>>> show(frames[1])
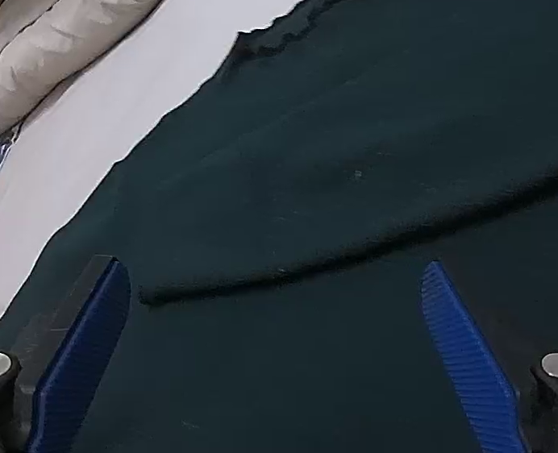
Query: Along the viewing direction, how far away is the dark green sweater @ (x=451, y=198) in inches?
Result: 8.5 in.
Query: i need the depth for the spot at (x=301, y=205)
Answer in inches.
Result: 11.1 in.
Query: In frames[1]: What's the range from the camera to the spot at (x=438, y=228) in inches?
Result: 8.6 in.
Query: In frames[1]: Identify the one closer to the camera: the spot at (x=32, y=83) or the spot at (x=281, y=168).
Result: The spot at (x=281, y=168).
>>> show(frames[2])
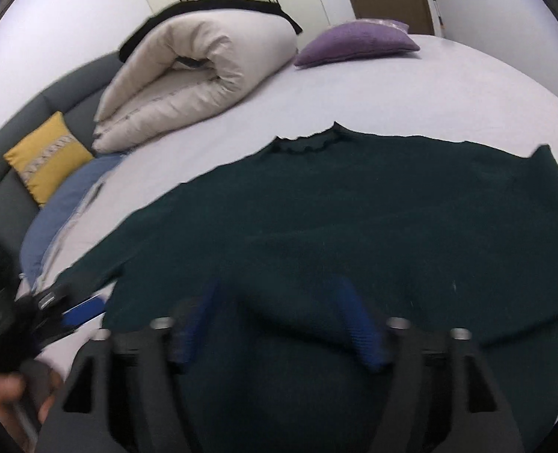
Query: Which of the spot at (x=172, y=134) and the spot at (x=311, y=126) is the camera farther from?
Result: The spot at (x=172, y=134).
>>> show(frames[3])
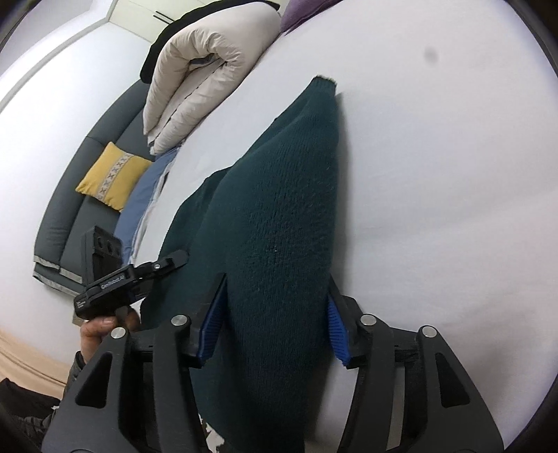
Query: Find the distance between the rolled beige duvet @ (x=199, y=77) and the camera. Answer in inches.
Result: 27.2 in.
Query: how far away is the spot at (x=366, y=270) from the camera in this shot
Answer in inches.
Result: 4.1 in.
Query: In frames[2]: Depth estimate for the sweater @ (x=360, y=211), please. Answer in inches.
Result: 8.4 in.
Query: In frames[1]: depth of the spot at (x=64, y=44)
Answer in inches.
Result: 29.7 in.
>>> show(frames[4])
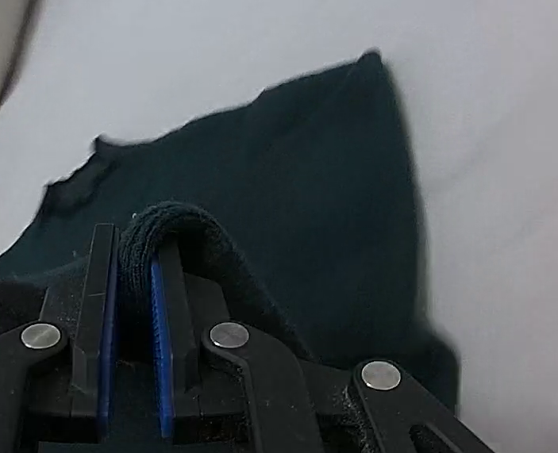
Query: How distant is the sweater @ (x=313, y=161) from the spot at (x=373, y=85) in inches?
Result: 2.2 in.
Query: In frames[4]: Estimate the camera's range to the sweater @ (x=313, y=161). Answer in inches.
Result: 11.1 in.
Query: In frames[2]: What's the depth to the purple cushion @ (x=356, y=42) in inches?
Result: 20.7 in.
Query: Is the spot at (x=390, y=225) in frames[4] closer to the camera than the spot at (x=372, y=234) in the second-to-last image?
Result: No.
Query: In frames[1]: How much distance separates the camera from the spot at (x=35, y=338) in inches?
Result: 3.2 in.
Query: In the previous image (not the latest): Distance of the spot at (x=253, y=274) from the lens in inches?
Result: 4.2 in.
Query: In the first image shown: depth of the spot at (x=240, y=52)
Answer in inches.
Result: 16.3 in.
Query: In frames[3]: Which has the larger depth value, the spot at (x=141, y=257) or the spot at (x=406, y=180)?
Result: The spot at (x=141, y=257).
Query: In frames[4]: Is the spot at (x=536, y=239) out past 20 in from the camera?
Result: No.
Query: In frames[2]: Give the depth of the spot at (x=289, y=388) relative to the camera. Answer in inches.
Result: 5.4 in.
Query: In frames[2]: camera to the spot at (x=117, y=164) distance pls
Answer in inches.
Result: 29.4 in.
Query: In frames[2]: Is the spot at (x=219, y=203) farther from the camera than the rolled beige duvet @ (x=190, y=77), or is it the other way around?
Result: The rolled beige duvet @ (x=190, y=77).
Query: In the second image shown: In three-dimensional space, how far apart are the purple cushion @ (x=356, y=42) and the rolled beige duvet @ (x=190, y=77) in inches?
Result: 21.8 in.
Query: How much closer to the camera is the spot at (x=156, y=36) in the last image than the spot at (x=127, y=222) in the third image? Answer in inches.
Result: 15.9 in.
